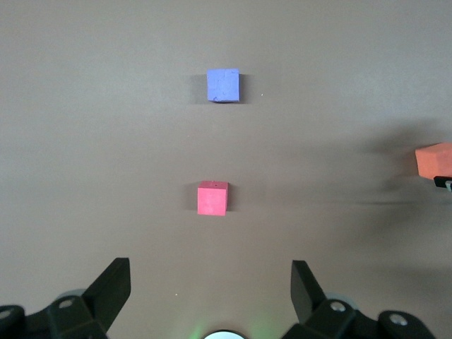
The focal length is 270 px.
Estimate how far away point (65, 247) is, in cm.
68.5
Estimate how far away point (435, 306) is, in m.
0.66
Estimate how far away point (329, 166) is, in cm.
60.7
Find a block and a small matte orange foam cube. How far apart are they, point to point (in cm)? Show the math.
Block: at (223, 80), depth ≈ 52.5 cm
Small matte orange foam cube: at (433, 159), depth ≈ 53.8 cm
Gap across the image ≈ 44.3 cm
Depth gap = 53.8 − 52.5 = 1.3 cm
Straight-line distance = √(gap across the image² + depth gap²) = √(44.3² + 1.3²) = 44.3 cm
